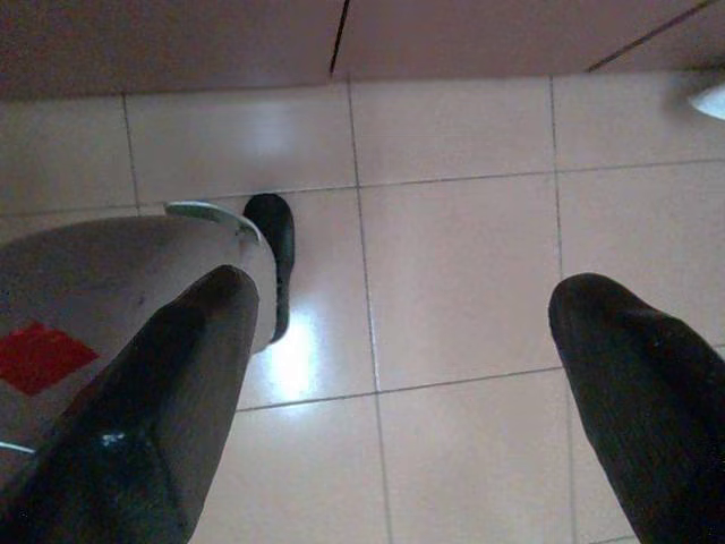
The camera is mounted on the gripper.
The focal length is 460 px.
Input: Based on this photo, what's the distance between the spot at pixel 167,142 and the spot at pixel 361,444? [mm] Just the number.
Output: 492
Input: How far is the spot at pixel 167,142 from where the picture was taken? [mm] Just the number.
Output: 586
Input: Does the spot at pixel 628,120 fall at a range of less than 1000 millimetres from the camera? True or false?
Output: true
Input: What's the distance from my viewpoint to the spot at pixel 103,119? [mm] Just the number.
Output: 573
Input: I want to know how far the spot at pixel 477,295 is from the camera. [mm] Just the number.
Output: 661
